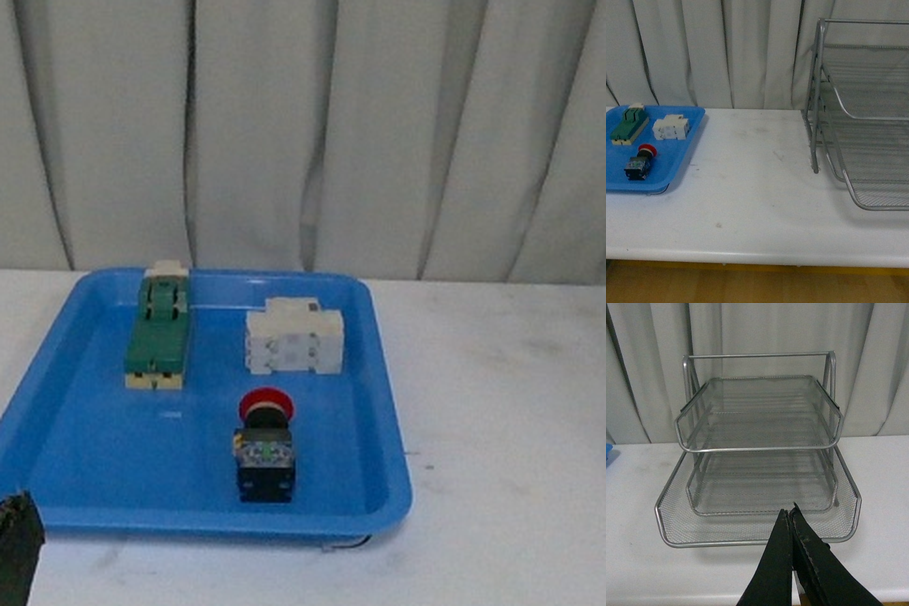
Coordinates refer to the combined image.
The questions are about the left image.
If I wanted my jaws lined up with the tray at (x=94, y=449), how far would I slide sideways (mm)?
Left: 122 mm.
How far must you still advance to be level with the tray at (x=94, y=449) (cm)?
32.8 cm.
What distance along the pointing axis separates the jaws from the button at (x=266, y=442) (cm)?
30.0 cm.
